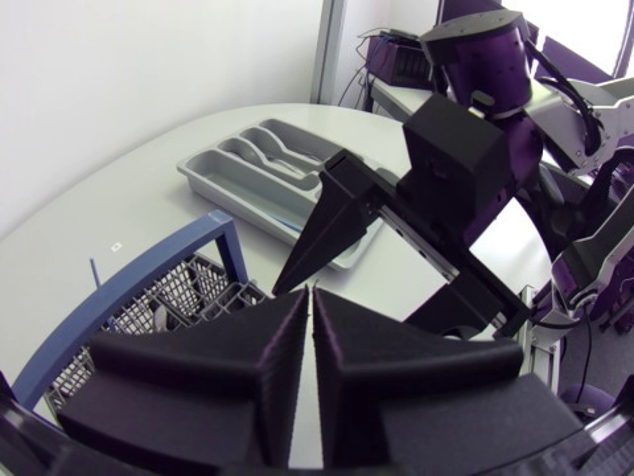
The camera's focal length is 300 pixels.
The spot at x=215, y=218 is at a depth of 7.7in.
Out of the spot at x=98, y=197 and the spot at x=481, y=58, closest to the camera is the spot at x=481, y=58.
The spot at x=215, y=218 and the spot at x=481, y=58 sit about 7.9in from each other.
From where the picture was taken, the spot at x=226, y=325 is about 2.5in away.
Along the camera's viewing axis, the spot at x=385, y=175 is 23.5in out.
From the lens, the spot at x=190, y=246 is about 6.8in away.
